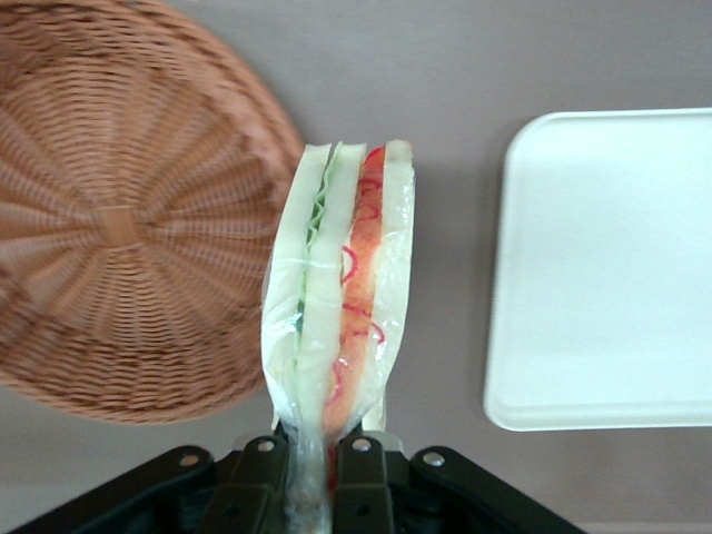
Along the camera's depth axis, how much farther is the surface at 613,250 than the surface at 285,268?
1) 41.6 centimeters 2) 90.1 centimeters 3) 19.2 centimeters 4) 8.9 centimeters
3
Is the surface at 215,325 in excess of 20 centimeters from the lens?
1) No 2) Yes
2
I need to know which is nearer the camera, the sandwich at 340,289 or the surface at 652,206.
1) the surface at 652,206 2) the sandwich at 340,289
2
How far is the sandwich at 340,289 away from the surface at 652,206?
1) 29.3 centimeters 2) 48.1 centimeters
1
